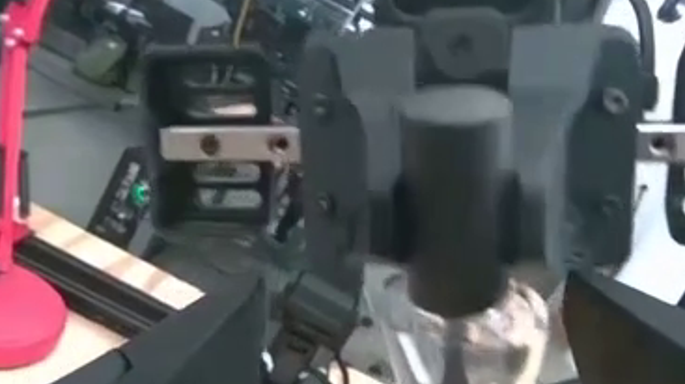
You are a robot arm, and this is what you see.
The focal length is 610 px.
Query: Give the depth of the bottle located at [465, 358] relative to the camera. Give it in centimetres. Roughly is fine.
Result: Approx. 10 centimetres.
